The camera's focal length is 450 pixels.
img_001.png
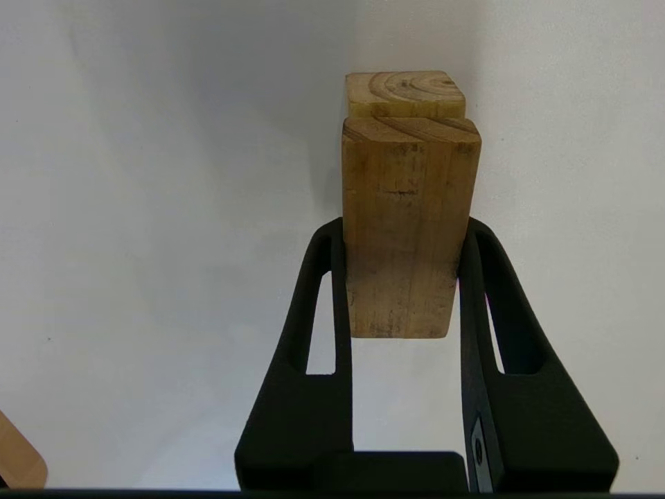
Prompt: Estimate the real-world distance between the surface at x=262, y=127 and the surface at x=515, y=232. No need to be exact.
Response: about 5 in

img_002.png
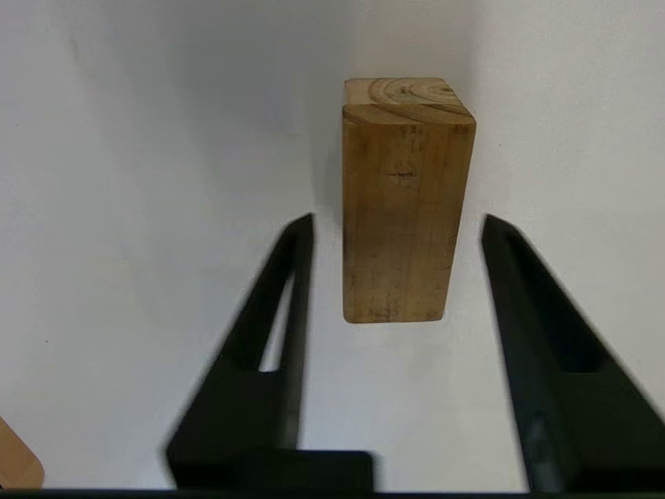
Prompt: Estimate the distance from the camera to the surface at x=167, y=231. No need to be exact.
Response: about 7 in

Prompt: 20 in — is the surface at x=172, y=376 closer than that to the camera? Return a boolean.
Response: true

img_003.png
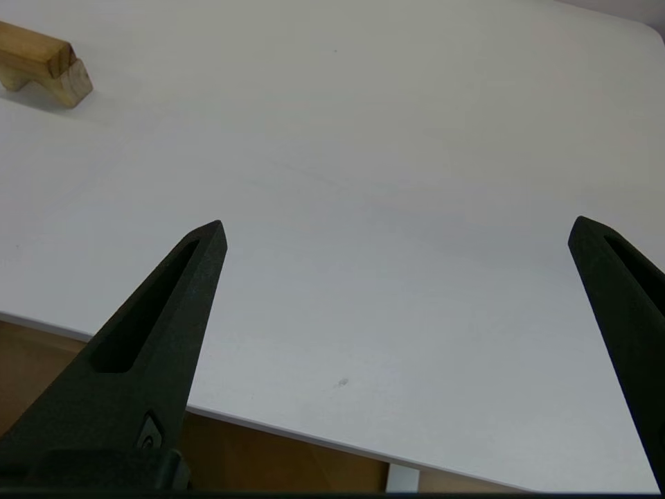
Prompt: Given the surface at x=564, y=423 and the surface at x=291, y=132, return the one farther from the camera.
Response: the surface at x=291, y=132

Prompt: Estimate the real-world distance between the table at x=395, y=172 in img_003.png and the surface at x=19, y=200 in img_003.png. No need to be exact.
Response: about 11 in

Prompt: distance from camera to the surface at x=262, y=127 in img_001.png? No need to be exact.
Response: about 7 in

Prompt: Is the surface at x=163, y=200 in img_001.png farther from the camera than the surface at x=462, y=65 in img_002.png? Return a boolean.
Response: true

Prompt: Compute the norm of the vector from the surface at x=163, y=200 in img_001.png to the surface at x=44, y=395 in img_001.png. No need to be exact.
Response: about 6 in

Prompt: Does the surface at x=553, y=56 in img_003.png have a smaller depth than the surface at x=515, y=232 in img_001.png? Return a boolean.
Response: false

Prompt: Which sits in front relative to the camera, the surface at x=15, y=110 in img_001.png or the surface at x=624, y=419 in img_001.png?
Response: the surface at x=15, y=110 in img_001.png

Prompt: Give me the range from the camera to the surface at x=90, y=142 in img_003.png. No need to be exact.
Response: about 14 in

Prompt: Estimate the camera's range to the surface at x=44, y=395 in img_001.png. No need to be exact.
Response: about 10 in

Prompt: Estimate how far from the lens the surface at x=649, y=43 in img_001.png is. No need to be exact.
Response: about 6 in

